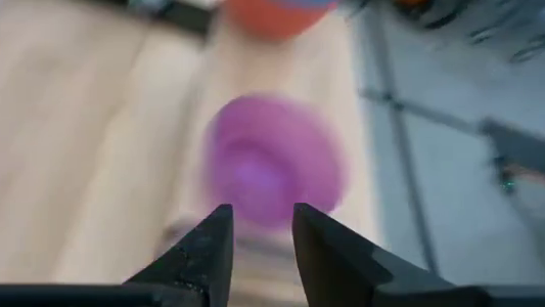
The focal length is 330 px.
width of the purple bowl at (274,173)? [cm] 12.0
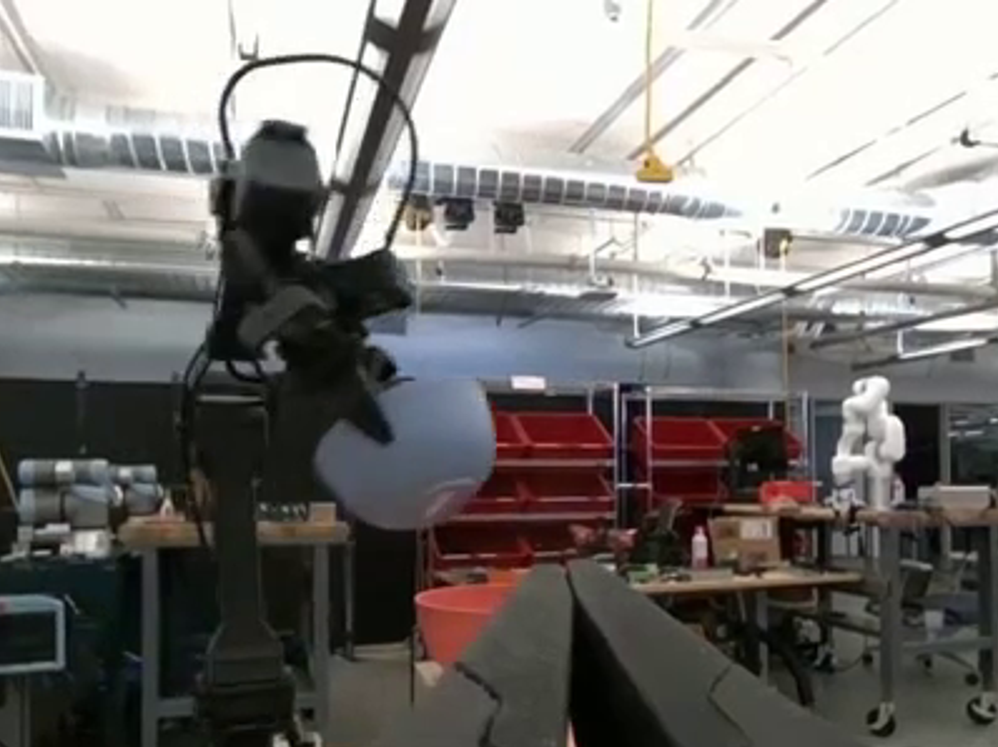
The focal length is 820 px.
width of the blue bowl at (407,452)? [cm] 13.8
